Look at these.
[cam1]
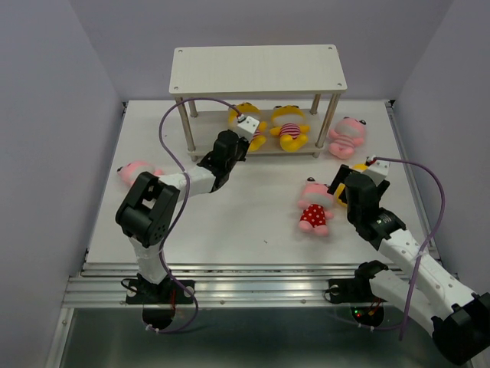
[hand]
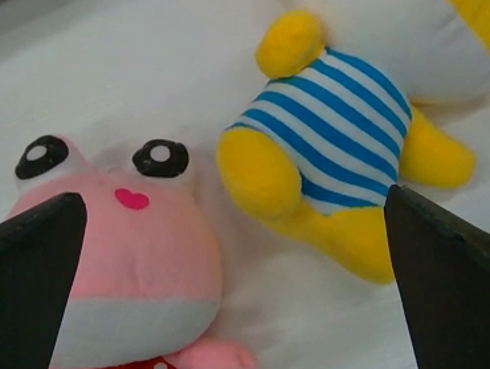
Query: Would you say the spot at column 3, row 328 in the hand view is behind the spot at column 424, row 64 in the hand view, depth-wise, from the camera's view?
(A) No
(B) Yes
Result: (A)
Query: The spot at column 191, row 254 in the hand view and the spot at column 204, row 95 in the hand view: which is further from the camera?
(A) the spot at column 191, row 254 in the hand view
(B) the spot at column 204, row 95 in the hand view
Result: (B)
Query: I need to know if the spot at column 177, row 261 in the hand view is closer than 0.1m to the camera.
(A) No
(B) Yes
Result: (A)
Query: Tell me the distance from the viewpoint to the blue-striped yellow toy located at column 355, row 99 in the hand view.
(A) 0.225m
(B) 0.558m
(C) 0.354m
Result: (A)
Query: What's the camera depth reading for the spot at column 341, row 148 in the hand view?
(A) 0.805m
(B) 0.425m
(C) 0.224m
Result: (C)
